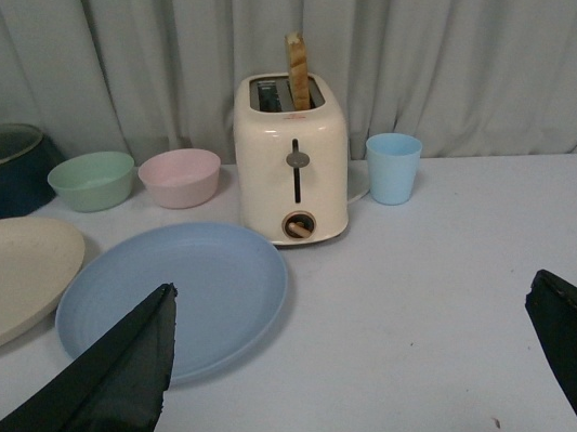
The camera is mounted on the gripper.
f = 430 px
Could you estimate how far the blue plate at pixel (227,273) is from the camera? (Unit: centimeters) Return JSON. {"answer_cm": 49.1}
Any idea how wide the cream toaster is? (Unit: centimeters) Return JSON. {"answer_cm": 12.7}
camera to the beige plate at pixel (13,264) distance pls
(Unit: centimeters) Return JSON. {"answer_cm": 51.4}
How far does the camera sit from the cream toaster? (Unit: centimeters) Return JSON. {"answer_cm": 45.4}
